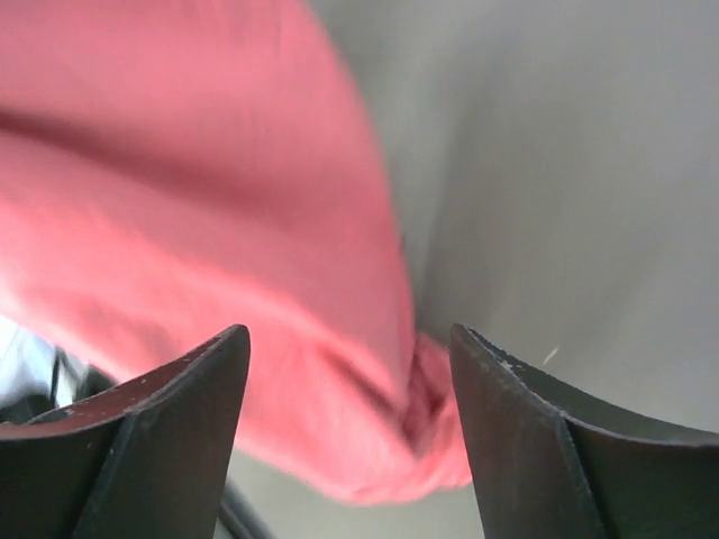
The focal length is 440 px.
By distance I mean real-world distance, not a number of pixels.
Distance (the point at (484, 230), the point at (586, 162)): 91 millimetres.
the point at (586, 162) observed depth: 332 millimetres.
depth to the point at (484, 230): 362 millimetres.
distance camera to the point at (555, 517): 72 millimetres.
deeper object, the point at (197, 467) vs the point at (575, 503): The point at (197, 467).
the point at (183, 374) z distance from camera: 97 millimetres.
